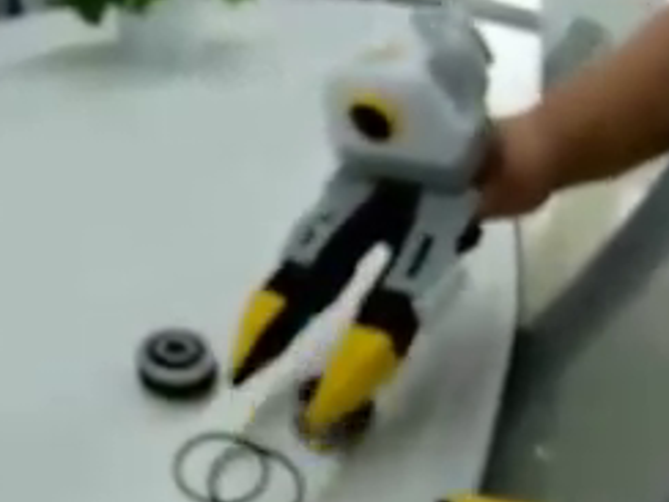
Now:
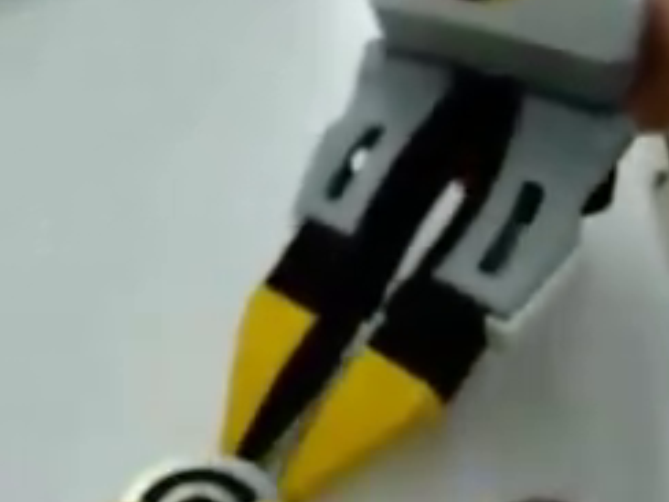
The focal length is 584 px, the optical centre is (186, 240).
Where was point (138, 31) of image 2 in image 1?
[203, 124]
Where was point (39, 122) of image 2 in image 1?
[130, 177]
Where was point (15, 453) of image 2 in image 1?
[98, 327]
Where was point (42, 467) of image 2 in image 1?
[111, 333]
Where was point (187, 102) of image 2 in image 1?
[224, 177]
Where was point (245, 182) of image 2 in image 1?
[246, 225]
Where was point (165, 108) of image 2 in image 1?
[210, 179]
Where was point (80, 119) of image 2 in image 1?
[156, 179]
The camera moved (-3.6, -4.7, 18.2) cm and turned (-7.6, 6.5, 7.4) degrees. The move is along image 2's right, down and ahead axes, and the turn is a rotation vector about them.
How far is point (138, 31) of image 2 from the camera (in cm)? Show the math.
Same point in image 1: (203, 124)
Lens distortion: too large to triangulate
Depth ≈ 43.2 cm
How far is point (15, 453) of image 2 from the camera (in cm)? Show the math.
Same point in image 1: (98, 327)
Lens distortion: too large to triangulate
Depth ≈ 15.6 cm
